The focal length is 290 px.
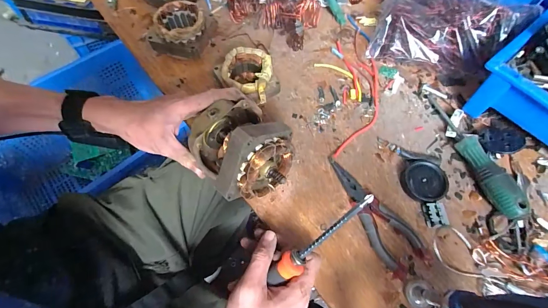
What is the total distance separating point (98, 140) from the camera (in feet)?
1.328

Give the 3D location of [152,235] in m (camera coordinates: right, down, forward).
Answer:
(-0.203, 0.136, 0.484)

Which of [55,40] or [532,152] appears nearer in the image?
[532,152]

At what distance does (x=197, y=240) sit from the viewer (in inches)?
21.84

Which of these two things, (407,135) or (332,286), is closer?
(332,286)

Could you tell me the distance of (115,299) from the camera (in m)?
0.417

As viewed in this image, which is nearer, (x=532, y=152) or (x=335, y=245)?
(x=335, y=245)

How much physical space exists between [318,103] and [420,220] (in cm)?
20.7

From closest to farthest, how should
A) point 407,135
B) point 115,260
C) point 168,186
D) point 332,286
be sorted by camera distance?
1. point 332,286
2. point 407,135
3. point 115,260
4. point 168,186

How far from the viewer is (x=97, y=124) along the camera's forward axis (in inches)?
13.76

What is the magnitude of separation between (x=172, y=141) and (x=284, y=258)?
0.185 meters

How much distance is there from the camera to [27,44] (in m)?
1.567

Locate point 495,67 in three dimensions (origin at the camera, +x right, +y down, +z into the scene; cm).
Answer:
(26.6, -10.4, 34.7)

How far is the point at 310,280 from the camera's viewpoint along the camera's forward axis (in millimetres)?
288

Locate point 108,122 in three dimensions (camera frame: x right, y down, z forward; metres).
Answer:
(-0.199, -0.038, 0.349)

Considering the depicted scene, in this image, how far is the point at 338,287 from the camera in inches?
12.65

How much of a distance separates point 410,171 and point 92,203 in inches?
19.63

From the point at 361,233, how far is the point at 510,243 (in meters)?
0.170

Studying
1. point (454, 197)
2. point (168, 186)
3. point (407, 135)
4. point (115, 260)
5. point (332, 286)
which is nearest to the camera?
point (332, 286)

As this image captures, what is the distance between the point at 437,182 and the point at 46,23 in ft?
4.110

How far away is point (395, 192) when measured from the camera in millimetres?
367

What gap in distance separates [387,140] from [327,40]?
7.93 inches

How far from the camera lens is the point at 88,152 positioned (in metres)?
1.034
